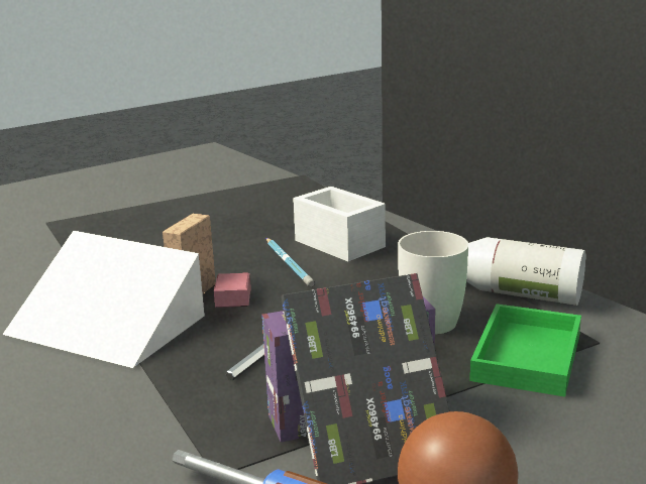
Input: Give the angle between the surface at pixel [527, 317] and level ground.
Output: 90 deg
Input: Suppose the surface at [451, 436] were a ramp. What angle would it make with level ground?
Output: 20 deg
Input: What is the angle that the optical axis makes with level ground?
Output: 22 deg
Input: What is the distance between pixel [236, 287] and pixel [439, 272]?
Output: 19 cm
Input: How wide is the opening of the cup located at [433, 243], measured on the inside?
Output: 5 cm
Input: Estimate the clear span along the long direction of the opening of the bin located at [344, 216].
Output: 7 cm
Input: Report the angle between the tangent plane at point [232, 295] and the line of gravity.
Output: 1 deg
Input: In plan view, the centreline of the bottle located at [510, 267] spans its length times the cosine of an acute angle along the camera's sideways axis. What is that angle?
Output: 25 deg
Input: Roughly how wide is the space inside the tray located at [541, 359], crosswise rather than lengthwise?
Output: 6 cm
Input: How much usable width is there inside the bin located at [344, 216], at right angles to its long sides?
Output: 4 cm
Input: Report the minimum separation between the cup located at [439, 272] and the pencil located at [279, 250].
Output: 10 cm
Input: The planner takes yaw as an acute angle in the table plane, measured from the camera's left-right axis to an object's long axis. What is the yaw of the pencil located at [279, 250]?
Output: 67 deg
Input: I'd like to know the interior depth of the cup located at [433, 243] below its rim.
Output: 7 cm
